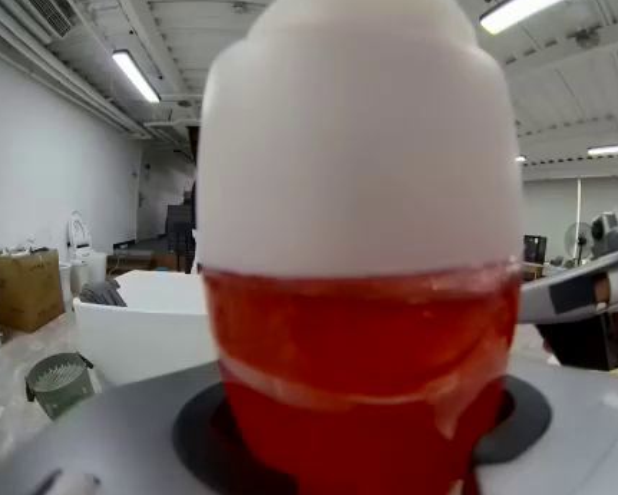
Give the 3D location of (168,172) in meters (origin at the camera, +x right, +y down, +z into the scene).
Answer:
(-3.536, -1.775, 4.975)

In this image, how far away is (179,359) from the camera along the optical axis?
3.159 ft

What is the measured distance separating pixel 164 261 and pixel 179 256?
17.06 inches

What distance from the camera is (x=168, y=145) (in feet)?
15.183

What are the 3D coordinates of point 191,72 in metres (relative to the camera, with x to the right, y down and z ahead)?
(-1.674, -2.243, 2.319)

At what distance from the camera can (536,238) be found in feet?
9.845

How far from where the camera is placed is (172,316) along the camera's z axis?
3.060 ft

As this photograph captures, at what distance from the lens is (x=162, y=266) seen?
3583 millimetres

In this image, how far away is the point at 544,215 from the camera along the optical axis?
10.727 ft

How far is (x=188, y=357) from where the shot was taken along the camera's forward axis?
0.968 metres

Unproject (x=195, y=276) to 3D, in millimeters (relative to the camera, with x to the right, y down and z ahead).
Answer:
(-828, 207, 1552)

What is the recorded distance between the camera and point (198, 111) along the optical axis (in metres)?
3.239

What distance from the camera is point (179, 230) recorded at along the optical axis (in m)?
3.356
